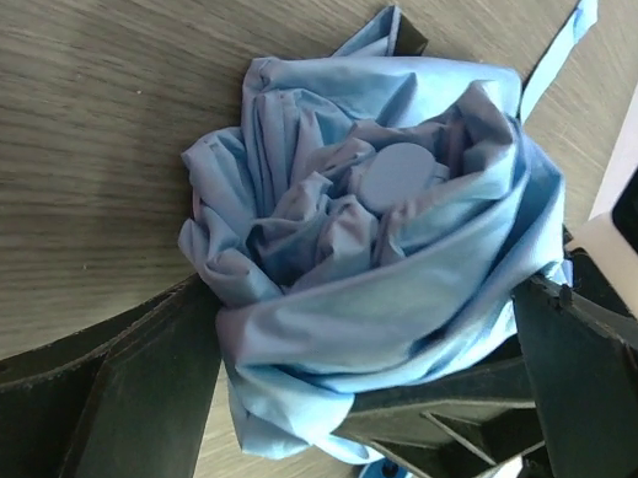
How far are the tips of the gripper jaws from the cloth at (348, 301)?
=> 0.026 metres
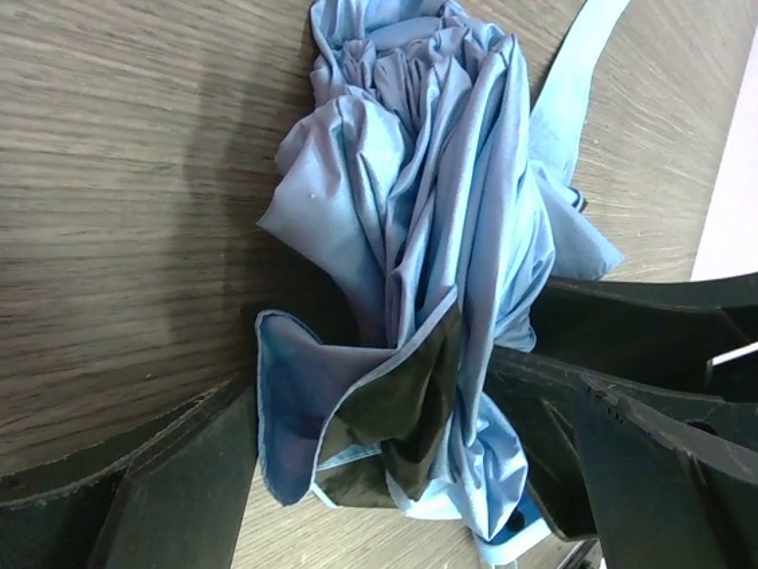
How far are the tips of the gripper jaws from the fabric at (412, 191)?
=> 0.054 metres
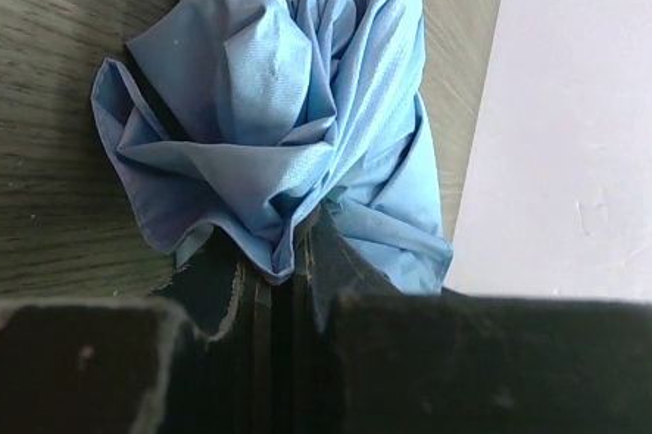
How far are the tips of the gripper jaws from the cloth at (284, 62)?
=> 0.052 metres
